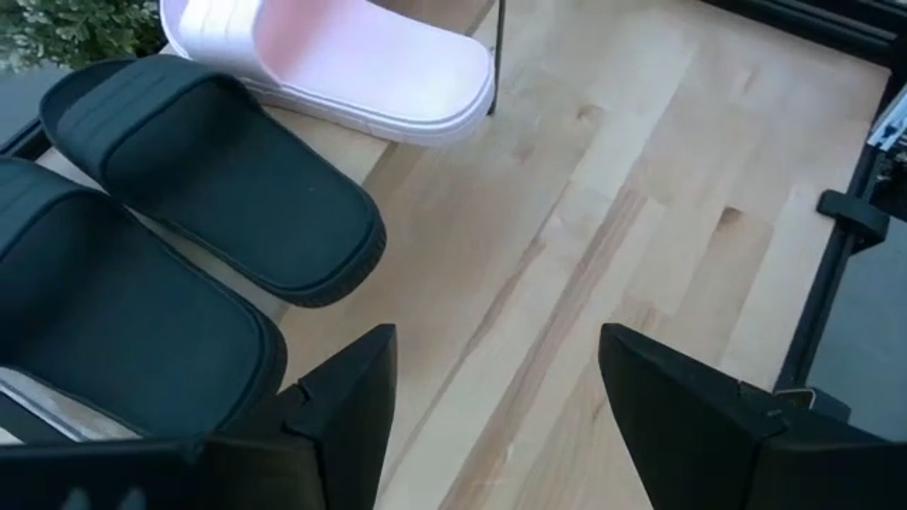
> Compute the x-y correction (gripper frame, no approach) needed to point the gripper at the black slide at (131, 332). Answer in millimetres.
Left 166 mm, down 51 mm.
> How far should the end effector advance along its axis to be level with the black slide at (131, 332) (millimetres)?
95 mm.
